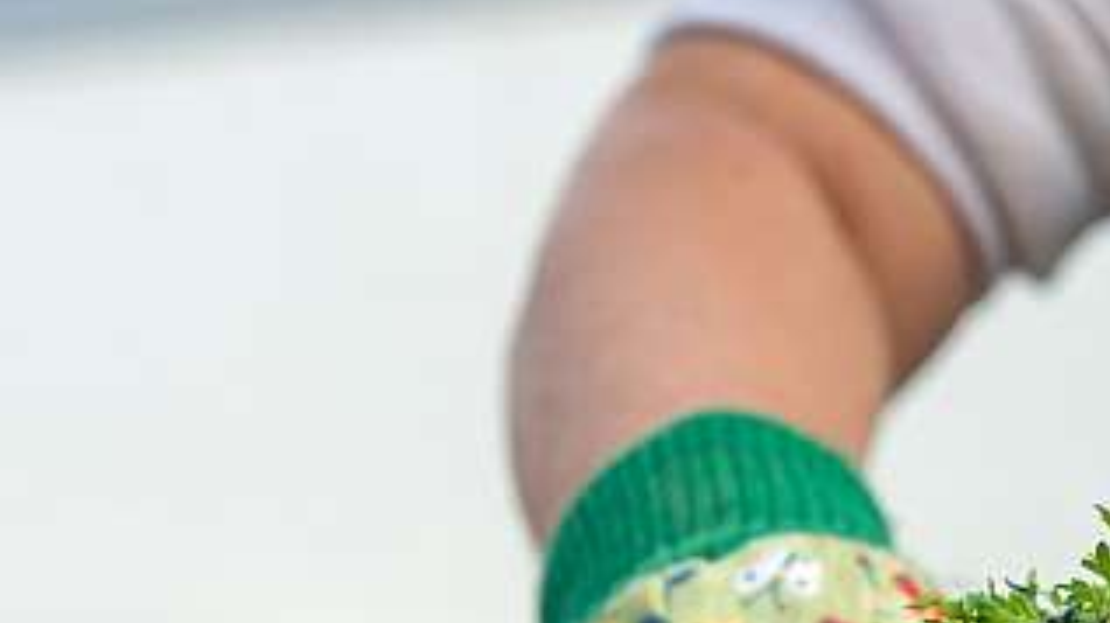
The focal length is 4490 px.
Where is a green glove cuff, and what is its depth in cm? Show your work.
Location: (695, 509)
Edge pixels: (547, 565), (842, 456)
Size in the image = √((842 - 547)² + (565 - 456)²) = 314 px
True size ≈ 7.7 cm
Distance = focal length · true size / size in the image = 4490 · 7.7 / 314 = 110.1 cm
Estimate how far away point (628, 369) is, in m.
1.200
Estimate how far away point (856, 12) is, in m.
1.299
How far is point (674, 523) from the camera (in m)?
1.092
